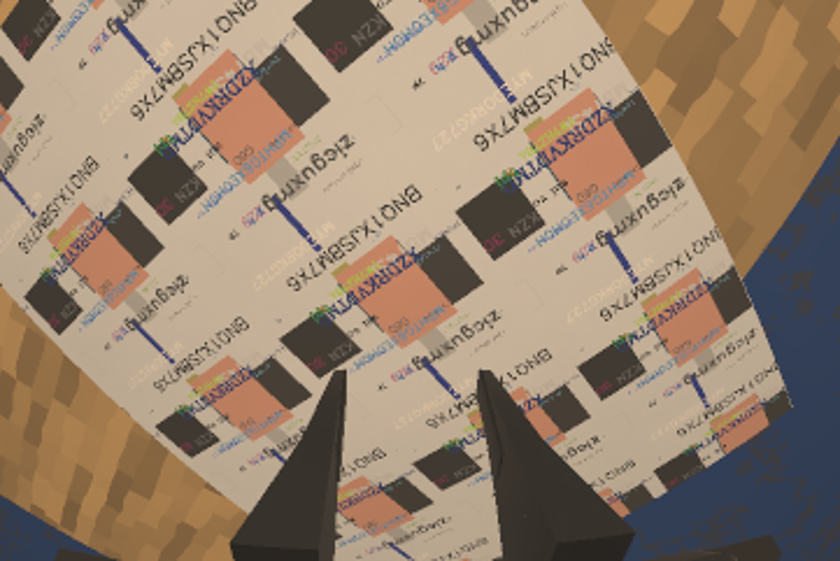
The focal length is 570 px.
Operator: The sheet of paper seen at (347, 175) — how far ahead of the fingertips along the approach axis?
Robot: 3 cm
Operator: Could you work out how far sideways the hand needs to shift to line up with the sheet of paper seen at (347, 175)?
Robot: left by 2 cm
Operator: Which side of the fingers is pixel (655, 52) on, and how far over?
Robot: right by 7 cm
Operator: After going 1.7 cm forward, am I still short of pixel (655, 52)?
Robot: yes
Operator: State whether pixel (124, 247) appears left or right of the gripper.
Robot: left
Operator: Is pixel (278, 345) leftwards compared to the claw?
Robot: yes
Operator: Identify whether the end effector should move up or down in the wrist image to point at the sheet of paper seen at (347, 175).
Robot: up
